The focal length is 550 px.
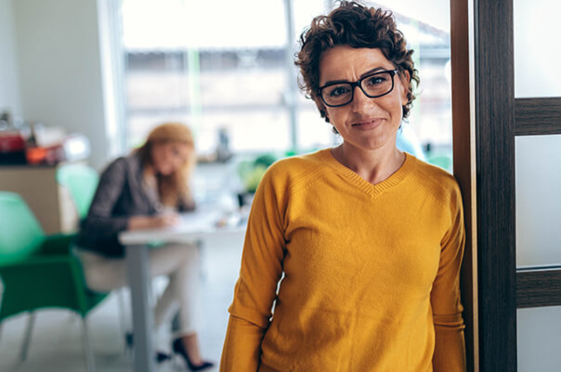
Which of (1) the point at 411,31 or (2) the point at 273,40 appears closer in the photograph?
(1) the point at 411,31

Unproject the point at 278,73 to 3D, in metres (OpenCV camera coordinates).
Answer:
(-0.02, -1.13, 5.51)

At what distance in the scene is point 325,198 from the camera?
39.1 inches

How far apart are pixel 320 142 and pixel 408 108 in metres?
4.41

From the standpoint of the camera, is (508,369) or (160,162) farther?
(160,162)

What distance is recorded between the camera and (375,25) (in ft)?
3.13

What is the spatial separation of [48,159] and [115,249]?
1904 mm

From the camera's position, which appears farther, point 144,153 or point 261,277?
point 144,153

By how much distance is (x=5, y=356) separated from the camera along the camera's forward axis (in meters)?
2.90

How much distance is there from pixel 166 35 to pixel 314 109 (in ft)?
15.0

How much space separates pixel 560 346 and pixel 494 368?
0.51 feet

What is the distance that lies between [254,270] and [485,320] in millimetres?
438

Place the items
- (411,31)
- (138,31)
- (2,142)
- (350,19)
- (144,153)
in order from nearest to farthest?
1. (350,19)
2. (411,31)
3. (144,153)
4. (2,142)
5. (138,31)

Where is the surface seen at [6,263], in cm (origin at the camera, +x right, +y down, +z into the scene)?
(-120, 34, 240)

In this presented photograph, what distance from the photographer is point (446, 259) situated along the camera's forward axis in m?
1.01

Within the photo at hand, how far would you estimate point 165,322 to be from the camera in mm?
3031

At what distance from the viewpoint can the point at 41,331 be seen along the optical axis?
3.24m

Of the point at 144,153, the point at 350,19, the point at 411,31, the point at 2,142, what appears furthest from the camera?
the point at 2,142

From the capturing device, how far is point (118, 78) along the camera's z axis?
539cm

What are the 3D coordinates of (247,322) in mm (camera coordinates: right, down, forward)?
(-64, 261, 1049)

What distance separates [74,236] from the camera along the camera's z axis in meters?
2.81

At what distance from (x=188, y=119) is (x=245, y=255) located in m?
4.65

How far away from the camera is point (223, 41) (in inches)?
216
